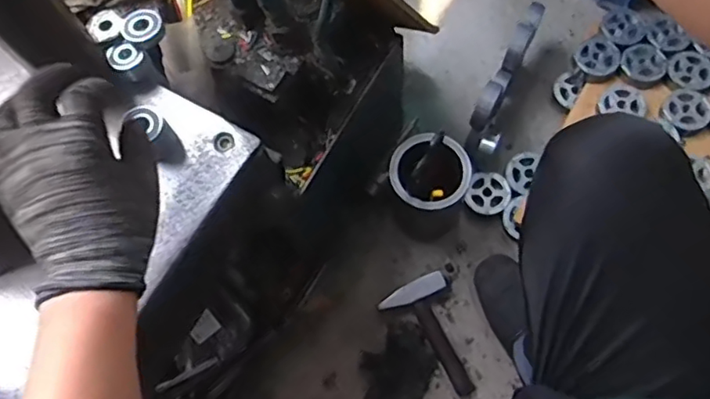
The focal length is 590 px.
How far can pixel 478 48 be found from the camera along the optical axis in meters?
1.138

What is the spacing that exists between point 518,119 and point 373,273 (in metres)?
0.389

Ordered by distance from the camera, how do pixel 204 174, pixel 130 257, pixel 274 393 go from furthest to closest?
pixel 274 393 → pixel 204 174 → pixel 130 257

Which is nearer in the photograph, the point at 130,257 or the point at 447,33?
the point at 130,257

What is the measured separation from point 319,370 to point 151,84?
0.510 meters

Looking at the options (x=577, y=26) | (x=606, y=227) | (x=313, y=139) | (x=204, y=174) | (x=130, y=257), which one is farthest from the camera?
(x=577, y=26)

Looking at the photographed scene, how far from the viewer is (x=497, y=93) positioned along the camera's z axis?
3.011 feet

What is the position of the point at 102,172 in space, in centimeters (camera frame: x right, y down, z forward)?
(-16.6, -1.8, 40.2)

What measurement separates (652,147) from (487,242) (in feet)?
1.652

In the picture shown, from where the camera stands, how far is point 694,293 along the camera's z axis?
19.66 inches

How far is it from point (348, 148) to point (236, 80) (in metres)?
0.307

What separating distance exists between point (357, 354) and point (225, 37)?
509 millimetres

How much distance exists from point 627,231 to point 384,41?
0.458 meters

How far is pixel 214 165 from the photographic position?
58.0 centimetres

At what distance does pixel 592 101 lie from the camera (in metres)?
1.016

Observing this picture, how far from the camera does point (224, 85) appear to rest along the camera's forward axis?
2.376 feet

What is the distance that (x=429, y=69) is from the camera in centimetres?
113.4

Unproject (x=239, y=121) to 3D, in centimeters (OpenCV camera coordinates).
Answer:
(-14.3, -9.7, 74.7)

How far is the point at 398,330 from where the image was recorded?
3.066 feet

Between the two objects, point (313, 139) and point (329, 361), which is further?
point (329, 361)

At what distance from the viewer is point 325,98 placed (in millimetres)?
812

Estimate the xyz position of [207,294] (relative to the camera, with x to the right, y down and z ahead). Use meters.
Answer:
(-0.226, 0.146, 0.917)
